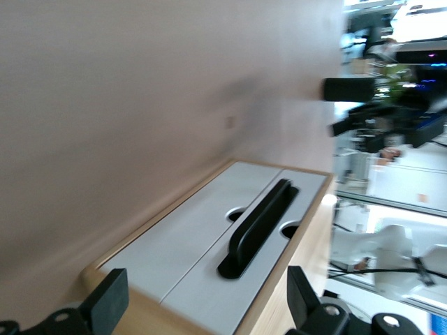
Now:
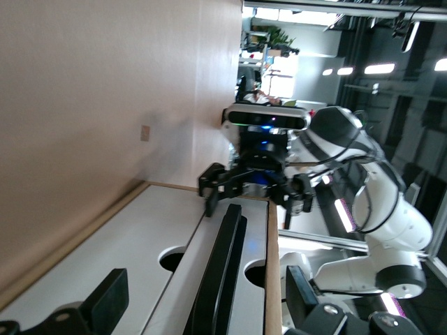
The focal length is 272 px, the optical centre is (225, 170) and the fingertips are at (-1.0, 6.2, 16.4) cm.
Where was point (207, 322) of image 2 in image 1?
[235, 248]
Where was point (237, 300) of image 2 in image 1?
[267, 243]
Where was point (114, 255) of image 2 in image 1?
[201, 210]
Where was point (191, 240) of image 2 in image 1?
[251, 203]
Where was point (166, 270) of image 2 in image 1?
[229, 222]
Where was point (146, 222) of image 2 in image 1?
[225, 190]
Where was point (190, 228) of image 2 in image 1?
[254, 195]
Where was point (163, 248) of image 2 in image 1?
[232, 207]
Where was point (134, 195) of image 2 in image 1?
[222, 170]
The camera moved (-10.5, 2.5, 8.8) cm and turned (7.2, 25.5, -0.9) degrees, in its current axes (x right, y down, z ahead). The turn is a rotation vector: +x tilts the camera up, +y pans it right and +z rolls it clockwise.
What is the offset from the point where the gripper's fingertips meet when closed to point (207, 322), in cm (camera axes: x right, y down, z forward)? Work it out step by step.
Match in image 1: (235, 248)
Lens distortion: small
Without the rotation = (235, 248) rotated by (-7.2, -25.5, 0.9) degrees = (103, 296)
Parallax in x = 103 - 207 = -104 px
Pixels from centre = 103 - 225 = -122 px
Depth = (focal length * move right - pixels from centre * move ahead) / parallax = (272 * (-10.5) - (-122) * 8.8) / (-104) = (-2856 - (-1073.6)) / (-104) = -1782.4 / (-104) = 17.1 cm
Right of the camera = (x - centre x) * depth / focal length = (207 - 225) * 17.1 / 272 = -1.1 cm
Down from the camera = (y - centre y) * depth / focal length = (322 - 170) * 17.1 / 272 = 9.6 cm
From the fingertips = (right, down, depth) - fingertips = (-1.1, 9.6, 17.1) - (-1.0, 6.2, 16.4) = (-0.1, 3.4, 0.7) cm
Is that point where the fingertips would close? no
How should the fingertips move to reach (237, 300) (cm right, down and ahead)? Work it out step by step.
Match in image 1: (267, 243)
Lens distortion: small
Without the rotation = (267, 243) rotated by (-7.2, -25.5, 0.9) degrees = (141, 285)
Parallax in x = 141 - 237 = -96 px
Pixels from centre = 141 - 225 = -84 px
Depth = (focal length * move right - pixels from centre * move ahead) / parallax = (272 * (-10.5) - (-84) * 8.8) / (-96) = (-2856 - (-739.2)) / (-96) = -2116.8 / (-96) = 22.1 cm
Right of the camera = (x - centre x) * depth / focal length = (237 - 225) * 22.1 / 272 = 1.0 cm
Down from the camera = (y - centre y) * depth / focal length = (300 - 170) * 22.1 / 272 = 10.6 cm
From the fingertips = (right, down, depth) - fingertips = (1.0, 10.6, 22.1) - (-1.0, 6.2, 16.4) = (2.0, 4.4, 5.7) cm
Is that point where the fingertips would close? no
